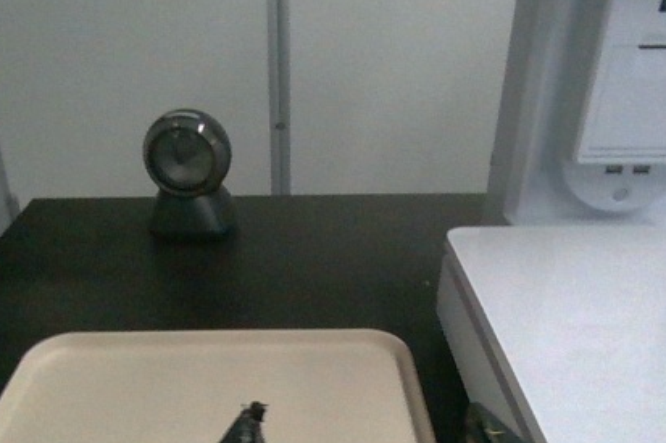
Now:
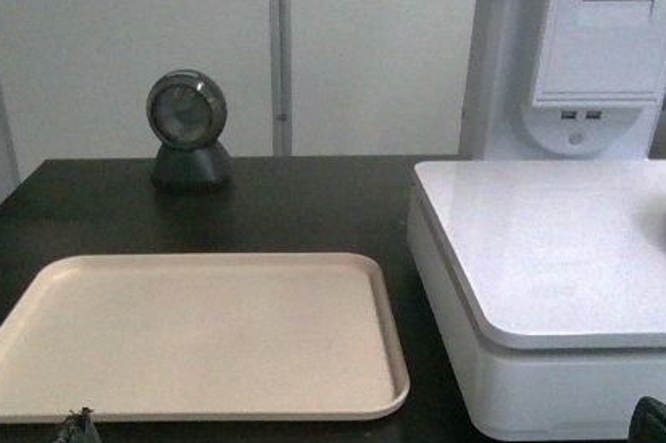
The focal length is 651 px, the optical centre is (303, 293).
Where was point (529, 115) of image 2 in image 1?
[571, 170]
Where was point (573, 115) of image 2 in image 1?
[619, 169]
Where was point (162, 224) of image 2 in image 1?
[161, 286]
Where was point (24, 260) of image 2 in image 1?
[9, 331]
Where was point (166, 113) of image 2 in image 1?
[165, 157]
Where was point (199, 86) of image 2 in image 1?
[200, 127]
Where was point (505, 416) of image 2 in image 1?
out of view
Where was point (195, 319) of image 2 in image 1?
[203, 419]
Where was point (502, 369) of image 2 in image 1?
out of view
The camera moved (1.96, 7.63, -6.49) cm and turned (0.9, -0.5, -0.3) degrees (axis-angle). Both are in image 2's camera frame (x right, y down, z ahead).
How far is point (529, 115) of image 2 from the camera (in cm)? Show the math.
In image 1: (571, 170)
Lens distortion: small
With the camera's turn undone = (571, 170) rotated by (-0.9, 0.5, 0.3) degrees = (578, 182)
Parallax in y = 182 − 115 = 67 px
Pixels from centre = 182 − 293 = -111 px
Depth = (focal length × move down − pixels from centre × move ahead) ÷ parallax = (651 × 7.63 − (-111) × (-6.49)) ÷ 67 = (4967.13 − 720.39) ÷ 67 = 4246.74 ÷ 67 = 63.4 cm
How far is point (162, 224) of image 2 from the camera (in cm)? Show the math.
In image 1: (161, 286)
Lens distortion: small
With the camera's turn undone = (161, 286) rotated by (-0.9, 0.5, 0.3) degrees = (167, 296)
Parallax in y = 296 − 224 = 72 px
Pixels from centre = 296 − 293 = 3 px
Depth = (focal length × move down − pixels from centre × move ahead) ÷ parallax = (651 × 7.63 − 3 × (-6.49)) ÷ 72 = (4967.13 − (-19.47)) ÷ 72 = 4986.6 ÷ 72 = 69.3 cm
